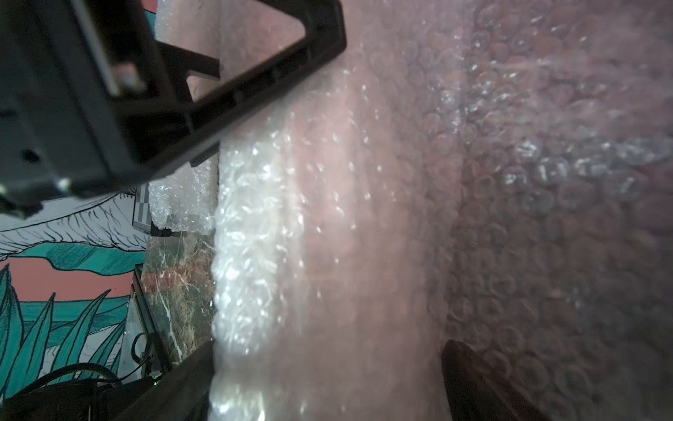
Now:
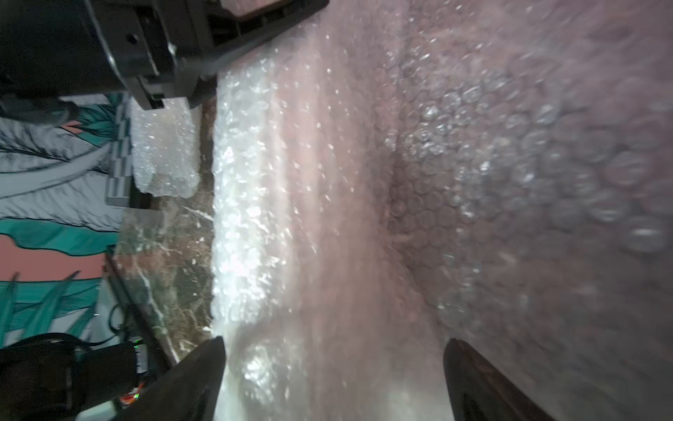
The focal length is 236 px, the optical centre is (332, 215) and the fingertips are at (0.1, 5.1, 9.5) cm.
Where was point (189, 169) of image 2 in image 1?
[204, 210]
